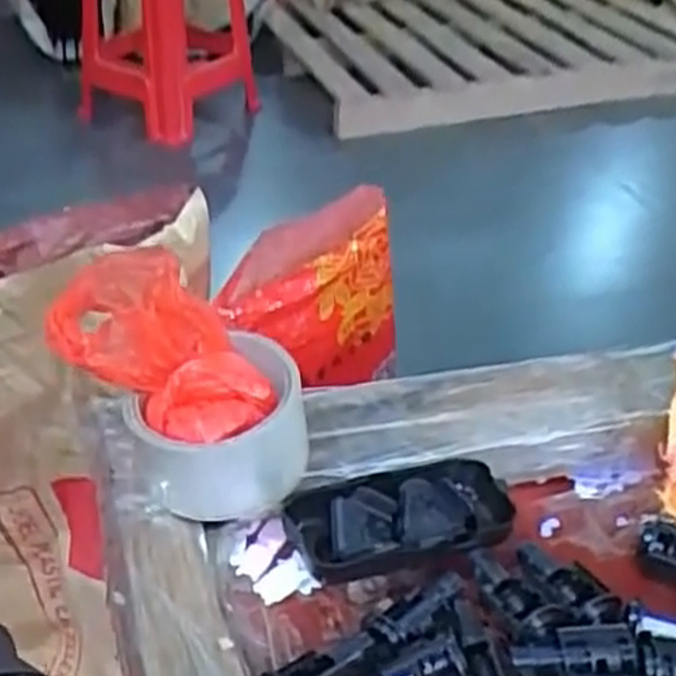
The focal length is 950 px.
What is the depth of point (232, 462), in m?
0.446
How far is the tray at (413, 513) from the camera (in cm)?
47.0
